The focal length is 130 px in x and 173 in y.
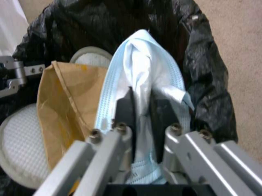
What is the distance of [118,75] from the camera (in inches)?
5.49

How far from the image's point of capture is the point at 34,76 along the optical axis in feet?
0.677

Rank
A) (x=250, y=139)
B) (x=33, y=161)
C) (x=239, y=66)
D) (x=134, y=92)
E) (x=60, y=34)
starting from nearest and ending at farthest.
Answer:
(x=134, y=92), (x=33, y=161), (x=60, y=34), (x=250, y=139), (x=239, y=66)

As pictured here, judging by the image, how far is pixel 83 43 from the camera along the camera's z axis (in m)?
0.227

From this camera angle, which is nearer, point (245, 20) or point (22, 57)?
point (22, 57)

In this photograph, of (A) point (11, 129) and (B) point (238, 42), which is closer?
(A) point (11, 129)

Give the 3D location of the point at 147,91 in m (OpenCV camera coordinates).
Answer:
(0.014, -0.005, 0.117)

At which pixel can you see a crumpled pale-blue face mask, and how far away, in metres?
(142,71), 0.119 metres

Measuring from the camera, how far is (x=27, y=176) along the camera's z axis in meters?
0.163

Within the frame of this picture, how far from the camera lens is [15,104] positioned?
7.61 inches

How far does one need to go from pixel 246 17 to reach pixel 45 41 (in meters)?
0.843

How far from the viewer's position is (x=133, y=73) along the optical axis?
0.408 ft

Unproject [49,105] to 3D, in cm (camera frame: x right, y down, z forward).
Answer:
(-13.1, 0.9, 21.0)

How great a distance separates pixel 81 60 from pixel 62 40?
3.7 centimetres

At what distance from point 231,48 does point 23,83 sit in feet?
2.366

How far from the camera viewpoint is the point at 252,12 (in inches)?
25.50

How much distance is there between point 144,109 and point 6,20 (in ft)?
1.765

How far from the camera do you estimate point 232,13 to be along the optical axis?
2.180ft
